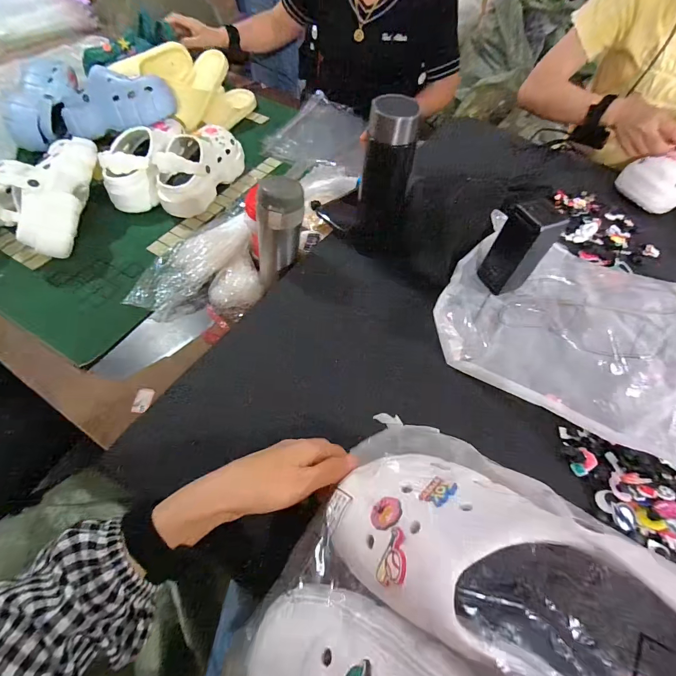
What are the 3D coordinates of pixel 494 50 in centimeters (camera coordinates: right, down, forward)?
(72.3, -132.9, 160.8)

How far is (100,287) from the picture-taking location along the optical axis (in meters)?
0.646

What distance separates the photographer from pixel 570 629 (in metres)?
0.156

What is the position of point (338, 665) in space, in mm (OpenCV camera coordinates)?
(0, 195, 207)

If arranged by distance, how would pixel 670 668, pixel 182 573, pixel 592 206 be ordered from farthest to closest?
pixel 592 206 → pixel 182 573 → pixel 670 668

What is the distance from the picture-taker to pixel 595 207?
2.107ft

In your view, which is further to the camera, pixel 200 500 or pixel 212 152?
pixel 212 152

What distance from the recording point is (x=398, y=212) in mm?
530

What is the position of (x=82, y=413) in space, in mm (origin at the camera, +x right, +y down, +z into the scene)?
(-373, 110, 508)

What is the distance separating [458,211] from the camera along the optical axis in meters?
0.588

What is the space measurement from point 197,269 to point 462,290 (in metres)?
0.444

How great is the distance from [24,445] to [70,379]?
0.485 metres

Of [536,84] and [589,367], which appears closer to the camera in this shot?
[589,367]

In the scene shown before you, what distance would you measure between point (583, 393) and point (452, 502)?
27.2cm

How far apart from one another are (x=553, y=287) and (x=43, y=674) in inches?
26.18

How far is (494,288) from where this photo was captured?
1.698 ft

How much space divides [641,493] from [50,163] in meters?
0.977

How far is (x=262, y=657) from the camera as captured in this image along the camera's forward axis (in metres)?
0.233

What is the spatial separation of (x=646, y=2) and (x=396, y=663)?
1.060 meters

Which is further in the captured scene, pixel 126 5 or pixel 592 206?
pixel 126 5

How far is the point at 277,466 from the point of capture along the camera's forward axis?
0.295 meters

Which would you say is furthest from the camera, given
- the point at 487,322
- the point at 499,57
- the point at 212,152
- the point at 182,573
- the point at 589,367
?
the point at 499,57

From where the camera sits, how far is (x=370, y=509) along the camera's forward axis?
0.263 metres
